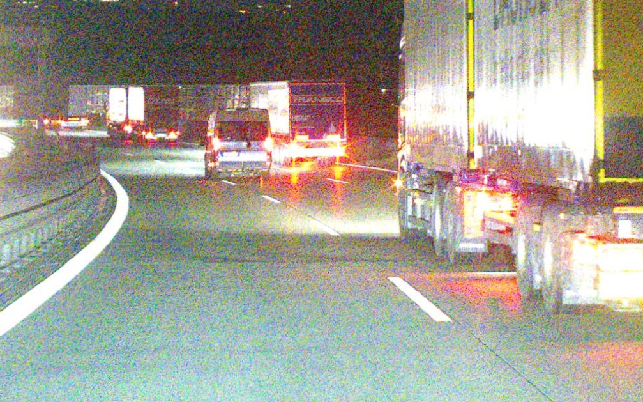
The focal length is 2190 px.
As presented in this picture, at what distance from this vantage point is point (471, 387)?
14.1 meters

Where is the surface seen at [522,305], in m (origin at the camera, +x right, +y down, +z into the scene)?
(1.98, 1.01, 21.49)

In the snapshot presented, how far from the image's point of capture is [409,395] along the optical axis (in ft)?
44.6

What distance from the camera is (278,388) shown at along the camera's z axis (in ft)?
46.3

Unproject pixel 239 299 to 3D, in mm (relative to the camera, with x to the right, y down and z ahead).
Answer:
(-839, 997, 22289)

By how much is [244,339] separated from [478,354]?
7.56ft

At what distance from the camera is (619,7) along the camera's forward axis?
54.6ft

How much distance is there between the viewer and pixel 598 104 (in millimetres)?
17755

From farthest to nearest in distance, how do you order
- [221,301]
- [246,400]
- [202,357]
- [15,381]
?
[221,301] → [202,357] → [15,381] → [246,400]

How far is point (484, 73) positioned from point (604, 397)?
40.3ft

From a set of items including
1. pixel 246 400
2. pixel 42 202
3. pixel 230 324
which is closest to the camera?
pixel 246 400

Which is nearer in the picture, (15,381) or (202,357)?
(15,381)

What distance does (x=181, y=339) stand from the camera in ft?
58.5

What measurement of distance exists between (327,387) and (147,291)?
31.3 ft

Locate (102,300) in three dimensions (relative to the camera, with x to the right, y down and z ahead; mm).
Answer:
(-2226, 1002, 22224)

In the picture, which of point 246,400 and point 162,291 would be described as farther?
point 162,291

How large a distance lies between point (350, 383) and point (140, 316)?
6.07 meters

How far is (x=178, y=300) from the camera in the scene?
73.2ft

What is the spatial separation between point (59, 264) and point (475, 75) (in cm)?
629

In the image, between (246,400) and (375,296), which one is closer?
(246,400)

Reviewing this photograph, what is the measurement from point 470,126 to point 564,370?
12.4 m

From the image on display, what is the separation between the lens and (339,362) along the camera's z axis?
1578cm

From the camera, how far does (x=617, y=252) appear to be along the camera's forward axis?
17.4 metres
